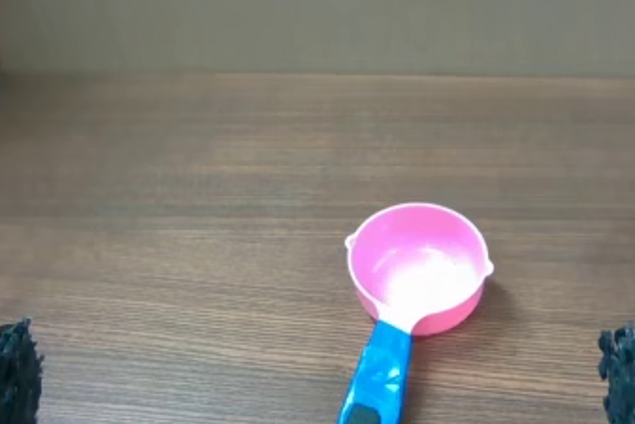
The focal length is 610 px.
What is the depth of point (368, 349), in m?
0.285
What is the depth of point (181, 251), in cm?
39.3
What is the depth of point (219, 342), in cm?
32.4
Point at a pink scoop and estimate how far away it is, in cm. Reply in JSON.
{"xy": [421, 266], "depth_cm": 34.9}
